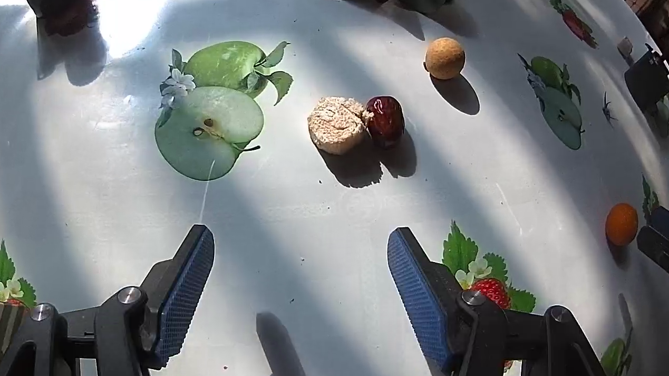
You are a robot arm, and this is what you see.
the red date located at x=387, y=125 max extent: 27 mm
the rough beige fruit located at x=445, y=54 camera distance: 178 mm
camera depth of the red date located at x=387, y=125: 161 mm
